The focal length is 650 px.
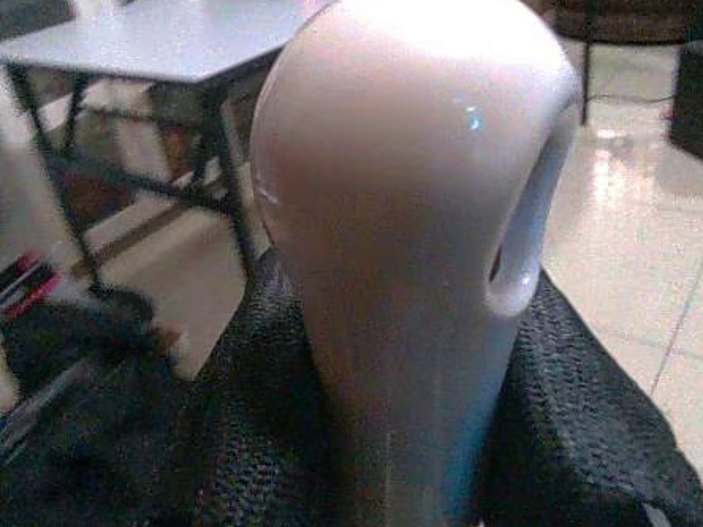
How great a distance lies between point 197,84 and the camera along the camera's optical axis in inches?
29.34

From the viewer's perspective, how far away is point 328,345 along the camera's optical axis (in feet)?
0.196

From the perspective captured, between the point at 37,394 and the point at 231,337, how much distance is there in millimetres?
962

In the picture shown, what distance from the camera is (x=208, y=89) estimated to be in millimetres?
765

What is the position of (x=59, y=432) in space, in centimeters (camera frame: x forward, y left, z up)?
(85.1, 38.4, -22.3)

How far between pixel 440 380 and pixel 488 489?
23mm

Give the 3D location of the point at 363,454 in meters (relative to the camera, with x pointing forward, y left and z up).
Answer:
(0.066, -0.001, -0.019)

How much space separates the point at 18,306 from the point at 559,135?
3.511ft

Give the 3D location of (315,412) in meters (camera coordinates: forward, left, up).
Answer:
(0.063, 0.003, -0.014)

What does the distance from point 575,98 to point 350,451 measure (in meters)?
0.042

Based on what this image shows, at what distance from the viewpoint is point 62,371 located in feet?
3.100

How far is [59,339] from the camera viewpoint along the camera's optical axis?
0.970 metres

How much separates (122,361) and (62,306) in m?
0.133

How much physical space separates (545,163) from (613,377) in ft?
0.078

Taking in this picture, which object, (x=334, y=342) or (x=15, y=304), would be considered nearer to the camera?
(x=334, y=342)

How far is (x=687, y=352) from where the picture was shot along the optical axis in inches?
43.37

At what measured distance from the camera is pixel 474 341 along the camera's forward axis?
59 millimetres

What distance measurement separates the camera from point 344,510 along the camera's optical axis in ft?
0.237

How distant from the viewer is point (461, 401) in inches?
2.47
